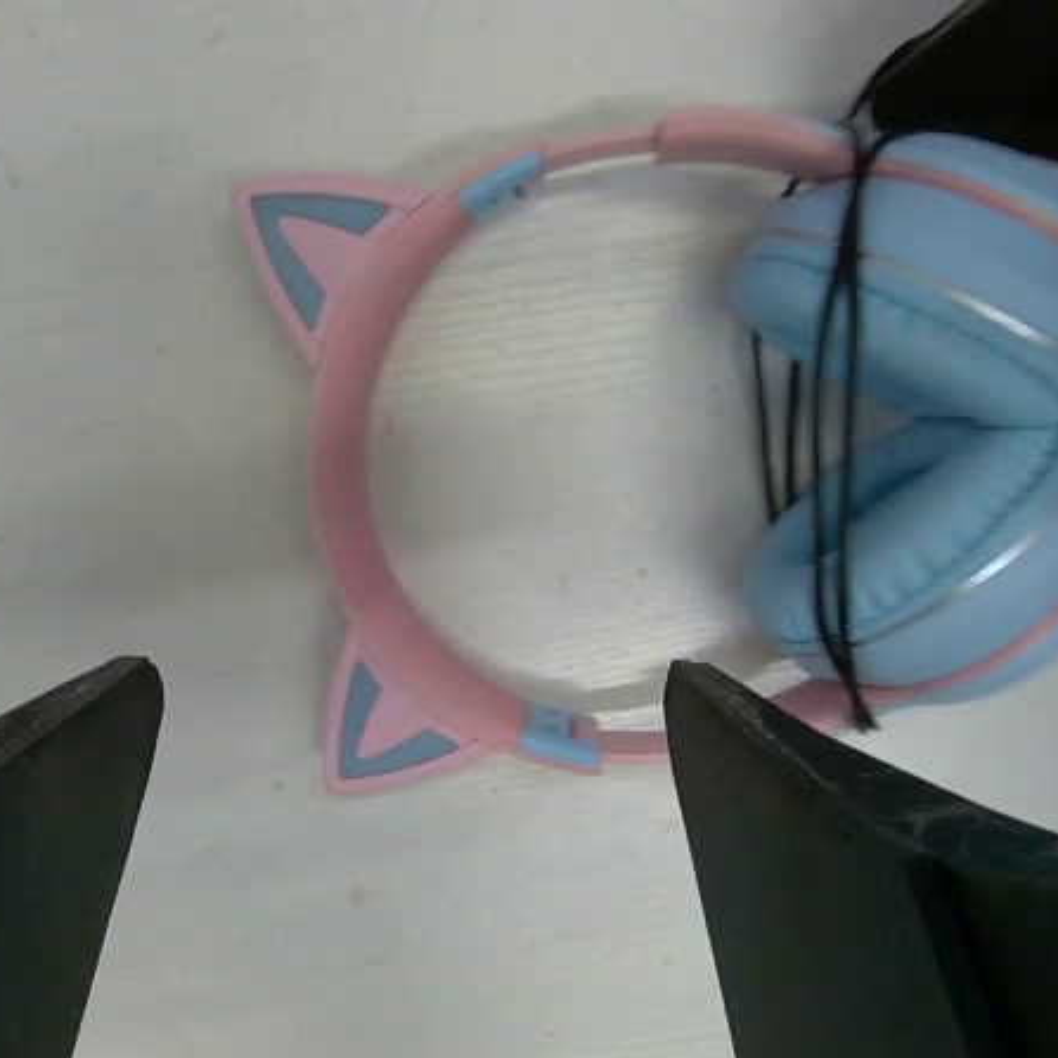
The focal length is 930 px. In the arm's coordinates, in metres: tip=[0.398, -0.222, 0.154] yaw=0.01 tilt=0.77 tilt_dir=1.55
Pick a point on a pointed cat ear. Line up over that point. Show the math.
Pointed cat ear: at (313, 226)
Where the gripper would land: (414, 581)
Gap right in the image ≈ -0.026 m
Gap up in the image ≈ 0.097 m
Image right, in the arm's axes = (cos(yaw), sin(yaw)) = (cos(0.01), sin(0.01)) = (1.000, 0.010)
Image up, in the arm's axes = (-sin(yaw), cos(yaw)) = (-0.010, 1.000)
Move = gap right · image right + gap up · image up = -0.026 · (1.000, 0.010) + 0.097 · (-0.010, 1.000) = (-0.027, 0.097) m
Target = tip + move = (0.398, -0.222) + (-0.027, 0.097) = (0.371, -0.125) m
Distance to move = √((-0.027)² + 0.097²) = 0.101 m
Lined up already (within 0.02 m)? 0.101 ≥ 0.02, so no
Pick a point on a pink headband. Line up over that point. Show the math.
Pink headband: at (415, 711)
Where the gripper would land: (414, 581)
Gap right in the image ≈ 0.000 m
Gap up in the image ≈ -0.034 m
Image right, in the arm's axes = (cos(yaw), sin(yaw)) = (cos(0.01), sin(0.01)) = (1.000, 0.010)
Image up, in the arm's axes = (-sin(yaw), cos(yaw)) = (-0.010, 1.000)
Move = gap right · image right + gap up · image up = 0.000 · (1.000, 0.010) + (-0.034) · (-0.010, 1.000) = (0.000, -0.034) m
Target = tip + move = (0.398, -0.222) + (0.000, -0.034) = (0.398, -0.256) m
Distance to move = √(0.000² + (-0.034)²) = 0.034 m
Lined up already (within 0.02 m)? 0.034 ≥ 0.02, so no
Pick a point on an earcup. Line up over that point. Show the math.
Earcup: at (976, 531)
Where the gripper would land: (414, 581)
Gap right in the image ≈ 0.124 m
Gap up in the image ≈ 0.022 m
Image right, in the arm's axes = (cos(yaw), sin(yaw)) = (cos(0.01), sin(0.01)) = (1.000, 0.010)
Image up, in the arm's axes = (-sin(yaw), cos(yaw)) = (-0.010, 1.000)
Move = gap right · image right + gap up · image up = 0.124 · (1.000, 0.010) + 0.022 · (-0.010, 1.000) = (0.124, 0.023) m
Target = tip + move = (0.398, -0.222) + (0.124, 0.023) = (0.522, -0.199) m
Distance to move = √(0.124² + 0.023²) = 0.126 m
Lined up already (within 0.02 m)? 0.126 ≥ 0.02, so no
